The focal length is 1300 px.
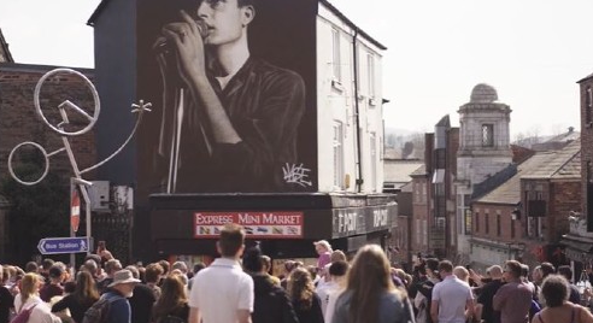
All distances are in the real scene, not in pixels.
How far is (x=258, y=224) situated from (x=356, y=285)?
26.2 metres

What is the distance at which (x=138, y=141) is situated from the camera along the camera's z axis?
37.7 metres

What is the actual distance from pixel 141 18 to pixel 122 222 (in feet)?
19.8

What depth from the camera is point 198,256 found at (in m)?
35.3

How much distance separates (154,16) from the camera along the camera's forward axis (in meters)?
37.6

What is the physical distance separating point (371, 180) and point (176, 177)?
11.3 meters

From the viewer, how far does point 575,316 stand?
12005 millimetres

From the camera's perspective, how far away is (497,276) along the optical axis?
17.2 metres

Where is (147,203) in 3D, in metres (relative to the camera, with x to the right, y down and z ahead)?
(-4.32, 1.21, 37.70)

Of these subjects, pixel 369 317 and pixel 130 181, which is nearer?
pixel 369 317

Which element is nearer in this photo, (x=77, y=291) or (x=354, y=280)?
(x=354, y=280)

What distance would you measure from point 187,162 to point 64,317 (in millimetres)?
22891

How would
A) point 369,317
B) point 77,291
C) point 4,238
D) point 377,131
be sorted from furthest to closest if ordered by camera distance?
point 377,131
point 4,238
point 77,291
point 369,317

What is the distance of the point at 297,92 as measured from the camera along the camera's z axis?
1488 inches

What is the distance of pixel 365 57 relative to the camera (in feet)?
150

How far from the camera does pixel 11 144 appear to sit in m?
40.4

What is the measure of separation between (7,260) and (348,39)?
43.8ft

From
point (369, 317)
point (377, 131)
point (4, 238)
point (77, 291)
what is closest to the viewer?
point (369, 317)

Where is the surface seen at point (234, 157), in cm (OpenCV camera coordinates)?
(-179, -12, 3752)

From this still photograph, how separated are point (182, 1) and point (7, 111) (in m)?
7.21

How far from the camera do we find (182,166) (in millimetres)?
37577

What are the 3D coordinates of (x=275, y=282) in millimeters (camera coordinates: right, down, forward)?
(-198, 1132, 12183)

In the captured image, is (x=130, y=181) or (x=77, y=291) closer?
(x=77, y=291)
